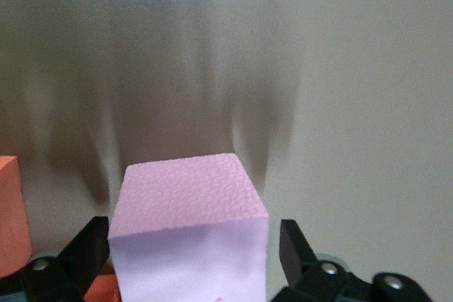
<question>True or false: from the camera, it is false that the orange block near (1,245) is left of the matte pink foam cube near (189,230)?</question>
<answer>false</answer>
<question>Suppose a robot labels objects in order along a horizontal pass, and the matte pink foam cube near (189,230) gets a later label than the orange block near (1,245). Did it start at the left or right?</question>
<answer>left</answer>
